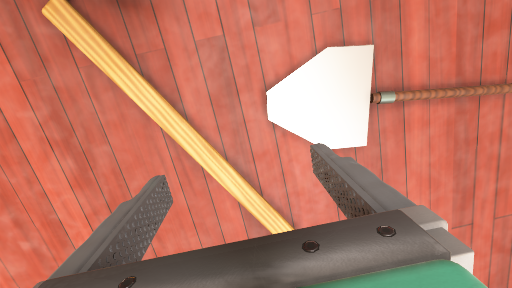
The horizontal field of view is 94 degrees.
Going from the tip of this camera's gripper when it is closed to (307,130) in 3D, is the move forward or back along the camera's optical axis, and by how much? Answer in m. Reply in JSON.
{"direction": "forward", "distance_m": 0.347}

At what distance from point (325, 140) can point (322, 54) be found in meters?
0.18

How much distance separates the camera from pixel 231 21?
47.3cm

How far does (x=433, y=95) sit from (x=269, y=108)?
1.170 ft

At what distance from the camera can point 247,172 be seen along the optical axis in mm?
566

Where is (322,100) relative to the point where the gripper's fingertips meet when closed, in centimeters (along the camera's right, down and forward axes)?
(15.5, -11.7, 33.2)

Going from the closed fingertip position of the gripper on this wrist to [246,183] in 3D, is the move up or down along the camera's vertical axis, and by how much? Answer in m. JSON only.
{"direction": "down", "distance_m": 0.069}

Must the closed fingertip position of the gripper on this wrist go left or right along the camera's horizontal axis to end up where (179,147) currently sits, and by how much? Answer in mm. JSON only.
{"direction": "left", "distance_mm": 160}

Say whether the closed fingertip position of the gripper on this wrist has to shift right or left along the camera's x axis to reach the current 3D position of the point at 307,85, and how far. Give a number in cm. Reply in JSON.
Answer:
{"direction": "right", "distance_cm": 12.0}

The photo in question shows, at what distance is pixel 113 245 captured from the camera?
0.11 meters

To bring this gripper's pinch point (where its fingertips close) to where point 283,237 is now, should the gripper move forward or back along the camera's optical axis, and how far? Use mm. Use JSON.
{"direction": "back", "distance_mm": 114}

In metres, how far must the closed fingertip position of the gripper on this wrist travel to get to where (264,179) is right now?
0.40

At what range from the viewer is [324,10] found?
479 millimetres

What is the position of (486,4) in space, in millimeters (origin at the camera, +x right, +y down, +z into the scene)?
(477, -289, 496)

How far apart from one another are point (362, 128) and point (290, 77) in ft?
0.67

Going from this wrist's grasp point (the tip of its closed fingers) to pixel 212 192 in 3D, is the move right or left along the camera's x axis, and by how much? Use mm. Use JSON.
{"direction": "left", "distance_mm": 92}

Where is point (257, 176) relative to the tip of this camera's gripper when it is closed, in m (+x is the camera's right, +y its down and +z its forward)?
(0.015, 0.054, 0.386)

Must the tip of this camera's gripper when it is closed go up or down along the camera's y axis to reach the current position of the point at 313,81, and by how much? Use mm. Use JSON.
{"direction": "up", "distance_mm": 154}

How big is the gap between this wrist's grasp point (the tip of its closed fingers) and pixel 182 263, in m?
0.12

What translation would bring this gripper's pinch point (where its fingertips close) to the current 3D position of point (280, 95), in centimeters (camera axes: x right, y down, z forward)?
(6.3, -12.5, 32.0)
